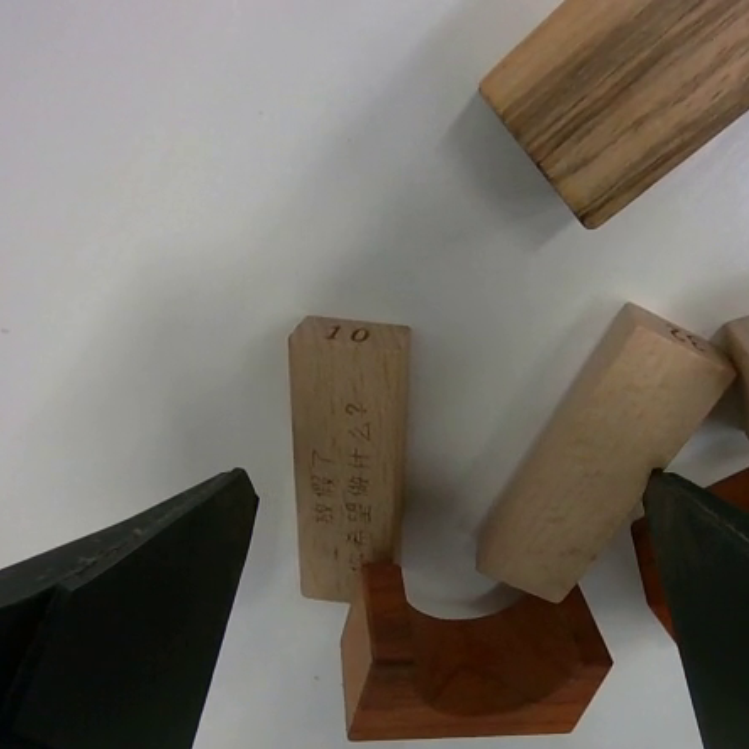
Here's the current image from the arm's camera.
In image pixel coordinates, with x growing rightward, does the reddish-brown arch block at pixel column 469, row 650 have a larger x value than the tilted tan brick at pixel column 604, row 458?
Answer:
No
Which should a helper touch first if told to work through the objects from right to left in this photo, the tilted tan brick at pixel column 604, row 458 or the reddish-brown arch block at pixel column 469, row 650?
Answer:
The tilted tan brick
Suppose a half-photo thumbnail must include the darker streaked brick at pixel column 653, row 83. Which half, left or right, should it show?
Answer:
Right
